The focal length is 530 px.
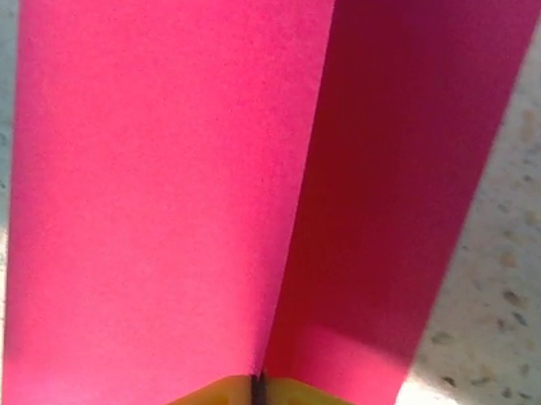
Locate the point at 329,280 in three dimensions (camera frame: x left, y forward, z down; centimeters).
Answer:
(-1.1, 10.1, 1.5)

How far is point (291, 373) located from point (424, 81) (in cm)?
6.1

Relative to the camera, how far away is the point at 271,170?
0.340 ft

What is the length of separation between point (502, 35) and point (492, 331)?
4.9cm

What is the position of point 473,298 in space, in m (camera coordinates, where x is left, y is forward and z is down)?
(-0.035, 0.093, 0.017)

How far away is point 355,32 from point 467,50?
0.02m

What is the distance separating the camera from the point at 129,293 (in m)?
0.13

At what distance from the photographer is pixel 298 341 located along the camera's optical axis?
0.10 m

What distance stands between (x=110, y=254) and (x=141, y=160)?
26 millimetres

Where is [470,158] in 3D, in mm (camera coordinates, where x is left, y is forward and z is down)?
(-33, 89, -7)

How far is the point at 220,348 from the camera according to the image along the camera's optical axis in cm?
11.7

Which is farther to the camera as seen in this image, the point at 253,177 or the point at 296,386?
the point at 253,177

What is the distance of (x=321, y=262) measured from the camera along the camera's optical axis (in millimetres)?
101

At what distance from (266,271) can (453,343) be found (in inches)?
1.49

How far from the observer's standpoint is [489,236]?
9.0cm

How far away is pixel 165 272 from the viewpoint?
0.12 m

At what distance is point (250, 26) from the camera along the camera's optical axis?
101 millimetres

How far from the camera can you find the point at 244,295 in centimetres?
11.1

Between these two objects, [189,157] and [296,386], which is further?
[189,157]

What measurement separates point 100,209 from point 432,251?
0.254 ft
